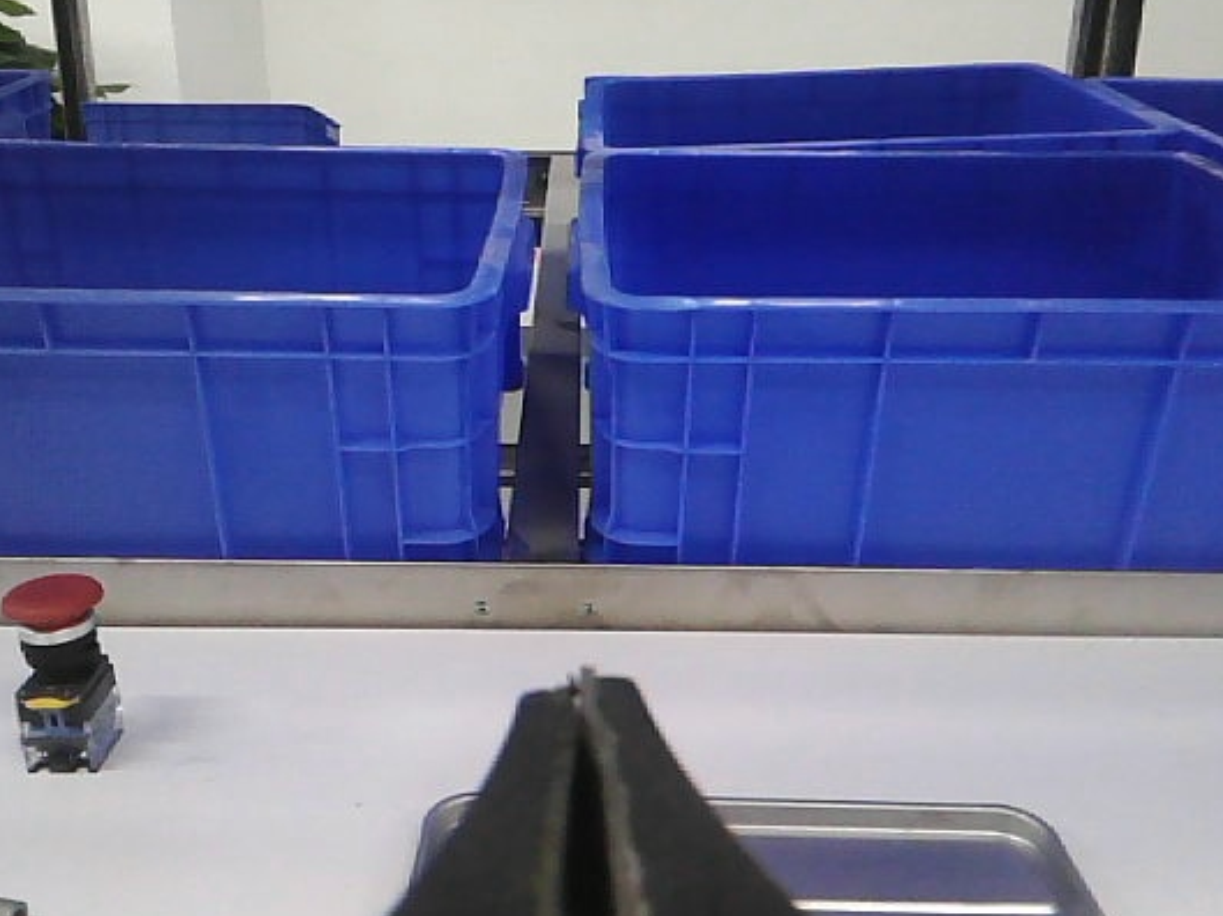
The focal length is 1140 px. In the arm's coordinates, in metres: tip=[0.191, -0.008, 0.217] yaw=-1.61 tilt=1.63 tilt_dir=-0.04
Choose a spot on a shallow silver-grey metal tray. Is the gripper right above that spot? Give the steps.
Shallow silver-grey metal tray: pixel (965, 903)
Going straight down, the gripper lands: below the image
Gap right in the image: about 0.126 m
Gap up in the image: about 0.233 m
Image right, in the arm's axes = (cos(yaw), sin(yaw)) = (cos(-1.61), sin(-1.61)) = (-0.039, -0.999)
Image up, in the arm's axes = (-sin(yaw), cos(yaw)) = (0.999, -0.039)
Move = gap right * image right + gap up * image up = 0.126 * (-0.039, -0.999) + 0.233 * (0.999, -0.039) = (0.228, -0.135) m
Goal = tip + move = (0.191, -0.008) + (0.228, -0.135) = (0.419, -0.143) m
Distance to move = sqrt(0.228^2 + (-0.135)^2) = 0.265 m
Lined up (within 0.02 m)? 0.265 >= 0.02, so no
